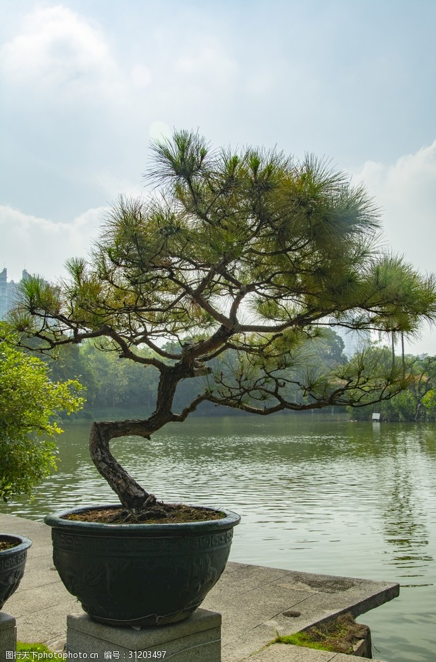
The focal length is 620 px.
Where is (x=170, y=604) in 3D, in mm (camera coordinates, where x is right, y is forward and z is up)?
(-172, 2237, -986)

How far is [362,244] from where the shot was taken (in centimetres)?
364

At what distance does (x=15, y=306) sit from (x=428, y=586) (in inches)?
162

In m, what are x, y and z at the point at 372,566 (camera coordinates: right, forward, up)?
(1.46, 5.88, -2.23)

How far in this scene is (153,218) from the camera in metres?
3.47

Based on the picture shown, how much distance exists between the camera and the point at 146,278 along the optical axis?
147 inches

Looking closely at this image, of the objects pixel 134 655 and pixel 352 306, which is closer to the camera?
pixel 134 655

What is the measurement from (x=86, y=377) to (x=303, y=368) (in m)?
36.5

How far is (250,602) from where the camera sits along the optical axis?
3.53m

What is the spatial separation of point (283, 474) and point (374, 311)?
939cm

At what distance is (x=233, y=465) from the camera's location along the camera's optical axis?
47.6 ft

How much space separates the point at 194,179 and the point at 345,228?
0.87 m

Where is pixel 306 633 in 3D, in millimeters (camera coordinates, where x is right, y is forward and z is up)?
(433, 3030, -1480)

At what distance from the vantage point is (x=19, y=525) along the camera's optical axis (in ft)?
19.0

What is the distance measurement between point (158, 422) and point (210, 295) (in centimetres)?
118

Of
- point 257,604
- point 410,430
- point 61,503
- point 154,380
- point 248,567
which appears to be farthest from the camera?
point 154,380

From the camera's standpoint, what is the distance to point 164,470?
46.2 ft

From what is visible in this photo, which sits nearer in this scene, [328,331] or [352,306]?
[352,306]

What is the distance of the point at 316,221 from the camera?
3337 mm

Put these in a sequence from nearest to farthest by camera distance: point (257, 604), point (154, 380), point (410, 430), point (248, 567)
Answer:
point (257, 604) < point (248, 567) < point (410, 430) < point (154, 380)

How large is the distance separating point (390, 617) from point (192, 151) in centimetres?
358

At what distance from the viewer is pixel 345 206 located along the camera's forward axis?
3352mm

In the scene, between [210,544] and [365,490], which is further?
[365,490]
